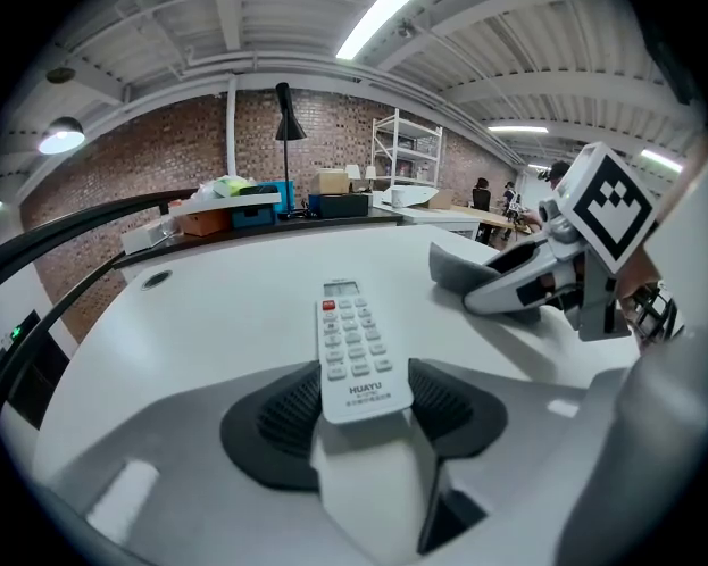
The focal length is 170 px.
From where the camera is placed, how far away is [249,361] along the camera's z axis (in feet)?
0.36

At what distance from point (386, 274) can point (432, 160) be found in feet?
10.20

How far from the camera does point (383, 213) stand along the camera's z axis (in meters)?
0.74

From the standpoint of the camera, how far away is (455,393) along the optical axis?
0.188 feet

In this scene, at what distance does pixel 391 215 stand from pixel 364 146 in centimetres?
245.9

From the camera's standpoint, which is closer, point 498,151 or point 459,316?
point 459,316

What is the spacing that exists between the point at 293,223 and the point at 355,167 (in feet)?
5.56

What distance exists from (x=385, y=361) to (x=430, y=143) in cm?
372.6

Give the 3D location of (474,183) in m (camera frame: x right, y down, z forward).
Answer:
(3.109, -2.559, 3.471)

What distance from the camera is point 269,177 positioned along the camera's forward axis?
2.02 metres

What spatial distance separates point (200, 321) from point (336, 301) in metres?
0.15

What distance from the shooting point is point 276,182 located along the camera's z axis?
682 mm

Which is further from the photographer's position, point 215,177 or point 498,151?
point 498,151

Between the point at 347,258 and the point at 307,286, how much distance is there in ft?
0.32

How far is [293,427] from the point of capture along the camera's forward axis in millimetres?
64

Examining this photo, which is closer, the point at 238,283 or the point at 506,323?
the point at 506,323

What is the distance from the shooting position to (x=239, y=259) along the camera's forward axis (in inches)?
10.50

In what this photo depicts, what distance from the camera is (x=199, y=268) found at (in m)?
0.23

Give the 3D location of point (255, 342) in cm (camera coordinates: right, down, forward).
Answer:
(-8.1, 5.0, 12.7)

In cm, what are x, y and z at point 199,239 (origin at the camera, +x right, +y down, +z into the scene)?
(-50.0, -13.7, 43.5)

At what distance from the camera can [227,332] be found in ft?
0.44

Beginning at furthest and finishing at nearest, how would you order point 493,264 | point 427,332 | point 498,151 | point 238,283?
point 498,151 > point 238,283 > point 493,264 > point 427,332

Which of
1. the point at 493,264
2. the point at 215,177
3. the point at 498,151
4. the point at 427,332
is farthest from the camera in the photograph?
the point at 498,151
